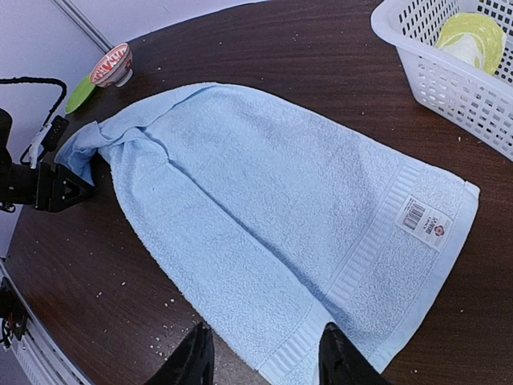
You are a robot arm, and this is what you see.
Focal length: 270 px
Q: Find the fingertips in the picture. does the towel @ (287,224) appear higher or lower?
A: higher
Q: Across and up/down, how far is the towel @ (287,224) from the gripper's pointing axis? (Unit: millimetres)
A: right 23 mm, down 42 mm
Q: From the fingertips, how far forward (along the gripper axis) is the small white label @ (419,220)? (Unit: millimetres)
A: 116 mm
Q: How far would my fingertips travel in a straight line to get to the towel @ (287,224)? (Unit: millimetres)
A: 161 mm
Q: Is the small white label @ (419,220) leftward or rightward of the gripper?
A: right
